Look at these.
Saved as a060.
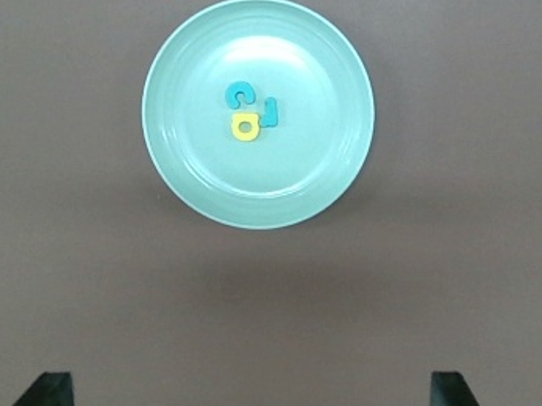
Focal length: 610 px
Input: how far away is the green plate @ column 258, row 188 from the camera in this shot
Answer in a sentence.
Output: The camera is 0.542 metres from the green plate @ column 258, row 188.
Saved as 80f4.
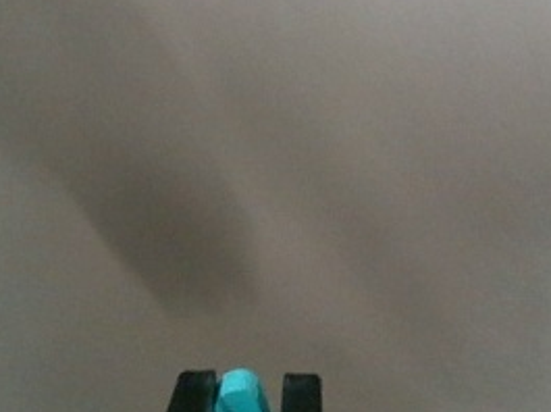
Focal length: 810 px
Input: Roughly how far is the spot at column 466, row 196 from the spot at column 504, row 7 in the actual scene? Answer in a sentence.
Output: I'd say 0.042 metres.
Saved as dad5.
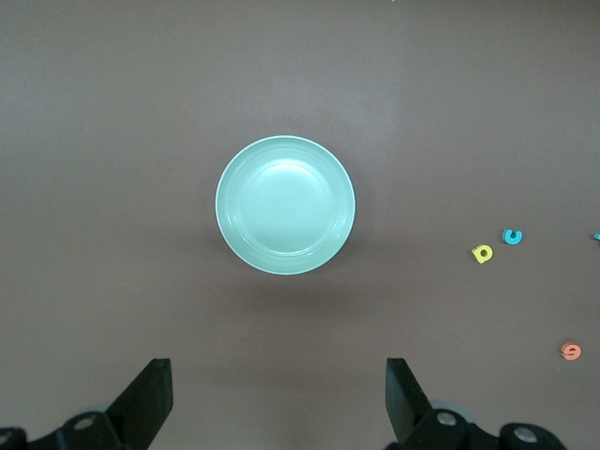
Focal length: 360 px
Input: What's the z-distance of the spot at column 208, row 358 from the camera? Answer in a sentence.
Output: I'd say 0.582 metres.
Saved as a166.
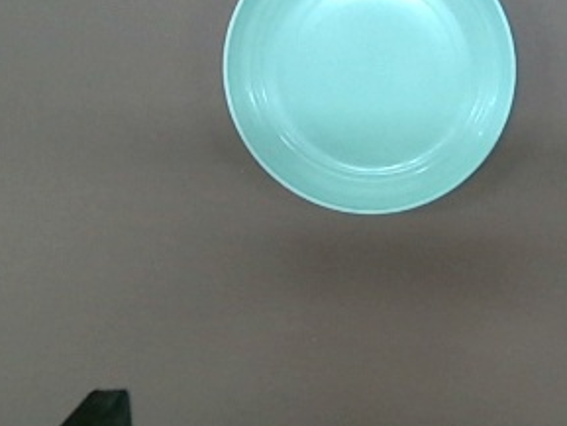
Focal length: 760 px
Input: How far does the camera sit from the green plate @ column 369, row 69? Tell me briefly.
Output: 0.522 metres or so.
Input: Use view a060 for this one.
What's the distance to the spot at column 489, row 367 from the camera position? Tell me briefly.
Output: Maybe 0.576 metres.
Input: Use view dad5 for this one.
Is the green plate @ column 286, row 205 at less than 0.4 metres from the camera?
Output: no
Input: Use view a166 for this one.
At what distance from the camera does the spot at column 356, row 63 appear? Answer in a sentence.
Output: That's 0.522 metres.
